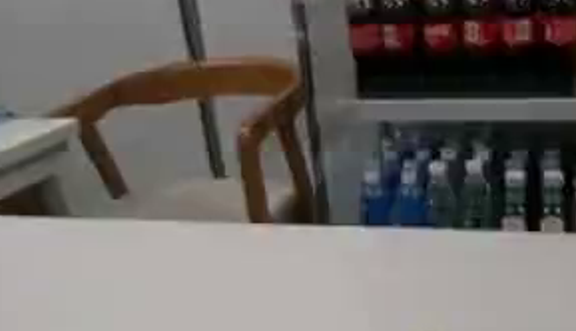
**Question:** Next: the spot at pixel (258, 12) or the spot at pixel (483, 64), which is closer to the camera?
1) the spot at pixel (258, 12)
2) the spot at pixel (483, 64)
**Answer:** 2

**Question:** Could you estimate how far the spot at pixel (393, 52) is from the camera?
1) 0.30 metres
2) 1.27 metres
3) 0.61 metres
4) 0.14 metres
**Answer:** 2

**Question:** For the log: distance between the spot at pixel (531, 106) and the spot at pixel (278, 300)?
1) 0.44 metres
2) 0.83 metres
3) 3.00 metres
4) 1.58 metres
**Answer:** 2

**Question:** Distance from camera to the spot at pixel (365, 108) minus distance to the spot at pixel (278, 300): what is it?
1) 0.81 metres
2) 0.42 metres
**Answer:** 1

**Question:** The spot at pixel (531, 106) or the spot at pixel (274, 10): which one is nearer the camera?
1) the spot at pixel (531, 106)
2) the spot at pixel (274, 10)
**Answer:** 1

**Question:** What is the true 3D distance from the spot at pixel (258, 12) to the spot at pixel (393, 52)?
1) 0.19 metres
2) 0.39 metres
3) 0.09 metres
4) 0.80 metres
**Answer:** 4

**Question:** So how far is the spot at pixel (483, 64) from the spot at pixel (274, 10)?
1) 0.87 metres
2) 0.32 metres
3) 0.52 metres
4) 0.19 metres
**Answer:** 1

